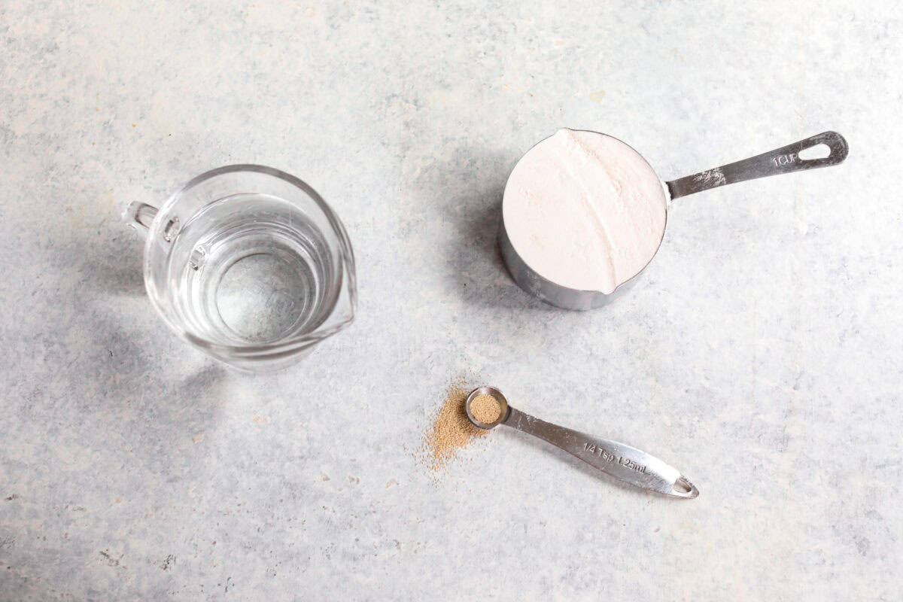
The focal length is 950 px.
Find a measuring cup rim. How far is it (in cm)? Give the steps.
Pixel: (646, 265)
Endpoints: (532, 147), (638, 275)
Span in the image = sqrt((638 - 532)**2 + (275 - 147)**2) = 166 px
Actual span ~ 8.0 cm
Distance from the camera = focal length * actual span / span in the image = 950 * 8.0 / 166 = 45.8 cm
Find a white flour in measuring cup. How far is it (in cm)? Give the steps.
Pixel: (585, 211)
Endpoints: (518, 163), (650, 257)
Span in the image = sqrt((650 - 518)**2 + (257 - 163)**2) = 162 px
Actual span ~ 7.9 cm
Distance from the camera = focal length * actual span / span in the image = 950 * 7.9 / 162 = 46.3 cm
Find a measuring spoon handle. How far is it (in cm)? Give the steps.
Pixel: (606, 457)
Endpoints: (507, 415), (697, 493)
Span in the image = sqrt((697 - 507)**2 + (493 - 415)**2) = 205 px
Actual span ~ 10.1 cm
Distance from the camera = focal length * actual span / span in the image = 950 * 10.1 / 205 = 46.8 cm
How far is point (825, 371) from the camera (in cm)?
48.9
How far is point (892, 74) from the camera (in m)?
0.509
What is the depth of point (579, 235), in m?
0.461
